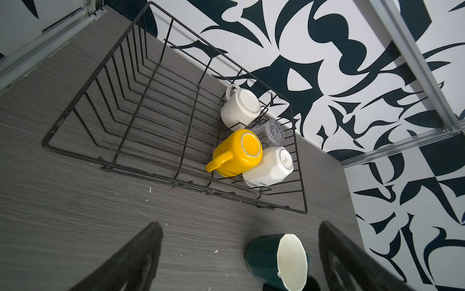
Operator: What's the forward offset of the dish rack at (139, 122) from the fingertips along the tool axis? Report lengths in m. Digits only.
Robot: 0.253
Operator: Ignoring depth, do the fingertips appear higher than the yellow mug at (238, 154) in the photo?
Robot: no
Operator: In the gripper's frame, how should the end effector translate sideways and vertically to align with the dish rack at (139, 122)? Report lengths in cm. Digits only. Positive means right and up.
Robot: -20.2, -3.3
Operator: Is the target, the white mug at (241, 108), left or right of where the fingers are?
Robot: right
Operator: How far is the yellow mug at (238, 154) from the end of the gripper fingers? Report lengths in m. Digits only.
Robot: 0.212
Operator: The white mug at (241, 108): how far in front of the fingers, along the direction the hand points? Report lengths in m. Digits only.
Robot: 0.322
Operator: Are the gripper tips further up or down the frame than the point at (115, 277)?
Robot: up
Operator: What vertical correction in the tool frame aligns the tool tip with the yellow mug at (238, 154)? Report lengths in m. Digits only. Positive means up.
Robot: -0.072
